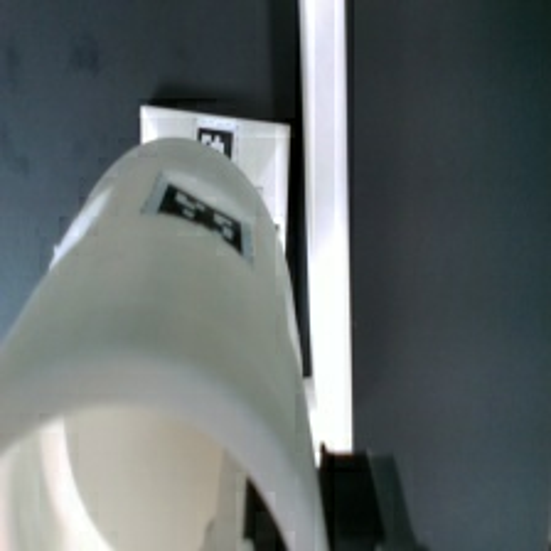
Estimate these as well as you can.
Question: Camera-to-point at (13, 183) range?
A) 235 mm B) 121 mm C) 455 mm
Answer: A

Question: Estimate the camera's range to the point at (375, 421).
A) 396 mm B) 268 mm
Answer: B

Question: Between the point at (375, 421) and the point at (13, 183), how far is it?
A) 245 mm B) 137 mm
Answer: A

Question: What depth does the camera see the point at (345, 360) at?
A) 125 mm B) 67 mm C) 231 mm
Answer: C

